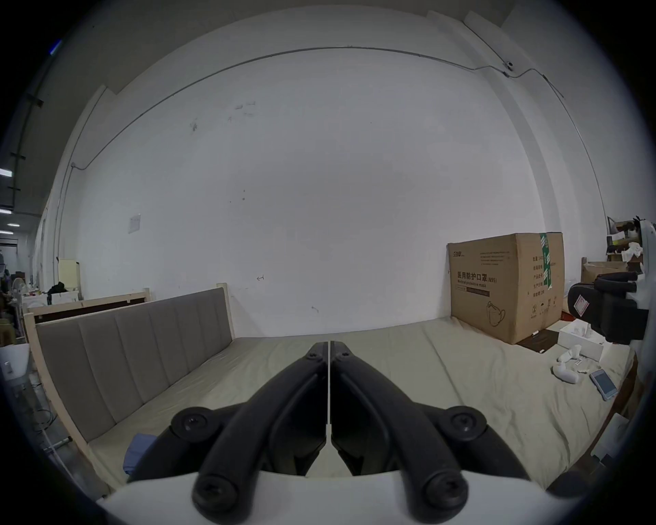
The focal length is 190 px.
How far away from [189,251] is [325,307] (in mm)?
1094

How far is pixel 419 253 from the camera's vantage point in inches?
46.32

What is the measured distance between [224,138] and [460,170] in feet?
6.162

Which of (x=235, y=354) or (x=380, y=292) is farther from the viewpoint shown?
(x=380, y=292)

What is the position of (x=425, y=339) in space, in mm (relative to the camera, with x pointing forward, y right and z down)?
(869, 500, 393)

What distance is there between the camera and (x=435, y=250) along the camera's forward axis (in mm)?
1172

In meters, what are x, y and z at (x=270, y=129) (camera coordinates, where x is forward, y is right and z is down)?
(1.204, -0.436, -1.014)

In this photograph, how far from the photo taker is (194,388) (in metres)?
0.545

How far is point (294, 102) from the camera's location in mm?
1195

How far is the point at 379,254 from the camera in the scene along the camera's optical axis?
46.62 inches

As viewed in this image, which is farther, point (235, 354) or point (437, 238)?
point (437, 238)

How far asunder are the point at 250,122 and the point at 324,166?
2.507 ft

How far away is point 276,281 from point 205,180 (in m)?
0.971

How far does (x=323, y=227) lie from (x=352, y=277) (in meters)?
0.357

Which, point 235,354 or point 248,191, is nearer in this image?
point 235,354

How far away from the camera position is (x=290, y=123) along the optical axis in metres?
1.198

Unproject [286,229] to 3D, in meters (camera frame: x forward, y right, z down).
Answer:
(1.201, -0.266, -0.212)

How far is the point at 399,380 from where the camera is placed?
1.894 feet

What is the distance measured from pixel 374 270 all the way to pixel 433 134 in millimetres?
1171

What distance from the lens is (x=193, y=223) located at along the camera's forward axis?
1.225 meters

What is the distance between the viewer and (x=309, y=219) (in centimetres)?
119.6
